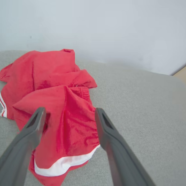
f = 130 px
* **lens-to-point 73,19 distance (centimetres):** 52.7
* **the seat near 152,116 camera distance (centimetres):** 41.4
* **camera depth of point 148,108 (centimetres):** 42.9
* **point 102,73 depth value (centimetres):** 43.5
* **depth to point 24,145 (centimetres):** 6.5
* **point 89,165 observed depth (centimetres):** 23.8
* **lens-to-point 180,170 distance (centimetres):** 33.7
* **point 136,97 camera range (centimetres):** 43.4
